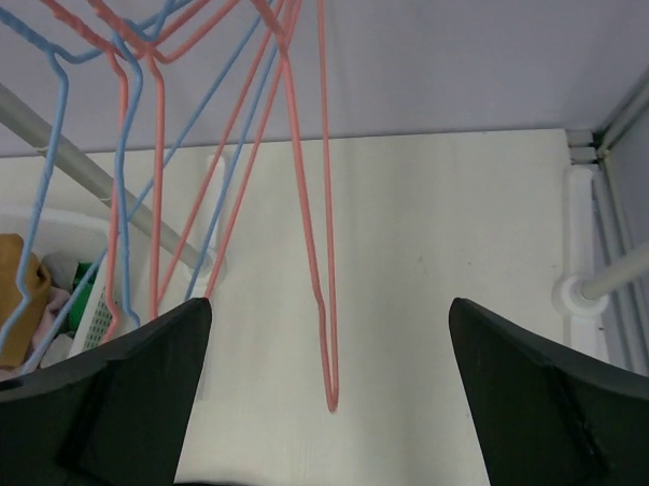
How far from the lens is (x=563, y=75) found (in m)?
0.536

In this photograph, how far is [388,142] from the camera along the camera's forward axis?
0.663 meters

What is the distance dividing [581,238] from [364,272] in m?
0.294

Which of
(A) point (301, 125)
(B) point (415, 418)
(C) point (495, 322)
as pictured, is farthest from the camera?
(A) point (301, 125)

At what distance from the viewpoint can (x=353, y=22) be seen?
46.8 cm

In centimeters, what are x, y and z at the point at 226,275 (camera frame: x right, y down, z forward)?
(-14.3, 4.8, 61.7)

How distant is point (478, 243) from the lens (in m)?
0.586

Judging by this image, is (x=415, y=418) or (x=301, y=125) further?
(x=301, y=125)

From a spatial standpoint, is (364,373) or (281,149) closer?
(364,373)

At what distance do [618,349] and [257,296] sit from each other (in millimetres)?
482

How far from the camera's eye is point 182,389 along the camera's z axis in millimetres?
123

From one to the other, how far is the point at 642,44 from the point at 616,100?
0.102 meters

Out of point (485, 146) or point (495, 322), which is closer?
point (495, 322)

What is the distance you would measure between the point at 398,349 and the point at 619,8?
1.507ft

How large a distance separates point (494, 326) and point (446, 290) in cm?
47.5

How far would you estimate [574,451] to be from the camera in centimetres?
7.2

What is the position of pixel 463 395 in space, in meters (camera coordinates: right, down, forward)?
(0.174, 0.191, 0.519)

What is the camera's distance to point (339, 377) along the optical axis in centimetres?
54.6

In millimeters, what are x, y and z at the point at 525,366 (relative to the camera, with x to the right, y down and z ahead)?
(44, 27, 90)

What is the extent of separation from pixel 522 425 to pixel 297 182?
576mm

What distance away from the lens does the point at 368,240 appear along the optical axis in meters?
0.609

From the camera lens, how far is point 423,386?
52.9 cm

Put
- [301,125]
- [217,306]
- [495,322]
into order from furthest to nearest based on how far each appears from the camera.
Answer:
[301,125] → [217,306] → [495,322]
